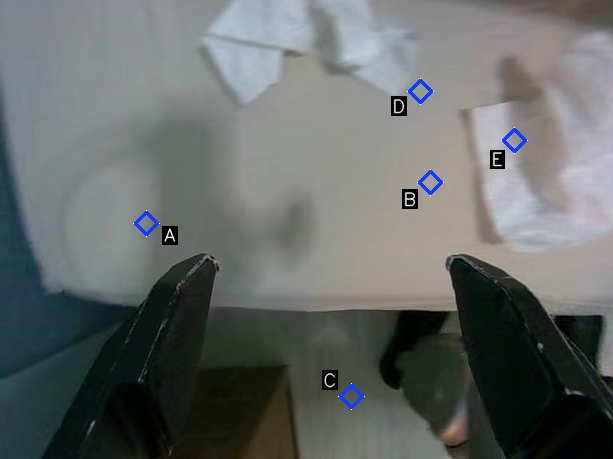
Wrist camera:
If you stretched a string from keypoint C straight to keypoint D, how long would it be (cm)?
70.1
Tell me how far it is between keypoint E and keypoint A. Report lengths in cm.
27.3
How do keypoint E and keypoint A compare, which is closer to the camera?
keypoint E
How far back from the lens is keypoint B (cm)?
25.8
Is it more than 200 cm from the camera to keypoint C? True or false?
False.
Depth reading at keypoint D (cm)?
25.8
